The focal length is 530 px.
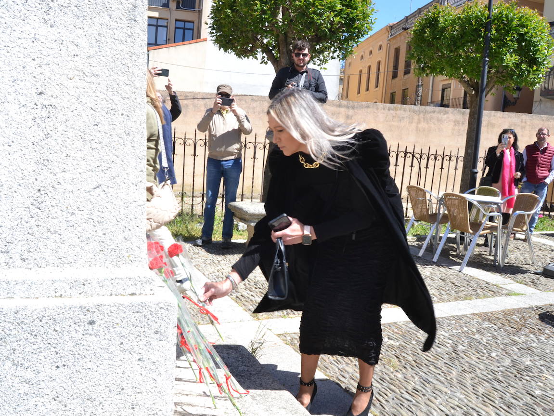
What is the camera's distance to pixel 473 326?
4486 millimetres

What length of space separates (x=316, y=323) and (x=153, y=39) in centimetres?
3029

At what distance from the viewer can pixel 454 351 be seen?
12.6 ft

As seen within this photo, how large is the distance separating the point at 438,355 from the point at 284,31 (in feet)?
22.6

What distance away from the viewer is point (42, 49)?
161 centimetres

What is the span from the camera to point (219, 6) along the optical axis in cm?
999

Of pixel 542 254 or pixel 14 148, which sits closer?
pixel 14 148

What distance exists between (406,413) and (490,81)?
10.2 metres

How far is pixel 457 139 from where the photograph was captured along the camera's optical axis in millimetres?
13580

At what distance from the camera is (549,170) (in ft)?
30.4

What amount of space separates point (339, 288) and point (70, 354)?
131 cm

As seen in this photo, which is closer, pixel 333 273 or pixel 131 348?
pixel 131 348

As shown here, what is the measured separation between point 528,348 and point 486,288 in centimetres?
191

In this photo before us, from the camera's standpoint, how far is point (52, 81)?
1622mm

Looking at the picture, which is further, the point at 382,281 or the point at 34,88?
the point at 382,281

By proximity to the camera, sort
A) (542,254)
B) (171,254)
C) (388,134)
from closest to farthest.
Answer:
(171,254)
(542,254)
(388,134)

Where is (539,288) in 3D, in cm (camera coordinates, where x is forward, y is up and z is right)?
(613, -90, 297)

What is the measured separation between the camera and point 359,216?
244cm

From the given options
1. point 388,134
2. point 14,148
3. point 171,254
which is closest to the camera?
point 14,148

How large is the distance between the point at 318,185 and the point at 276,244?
350 mm

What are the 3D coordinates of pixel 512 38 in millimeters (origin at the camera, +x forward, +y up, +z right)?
(10693, 3344, 4642)

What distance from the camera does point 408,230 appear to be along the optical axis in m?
8.65

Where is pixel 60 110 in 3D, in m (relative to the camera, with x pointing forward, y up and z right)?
(1.63, 0.30, -0.67)
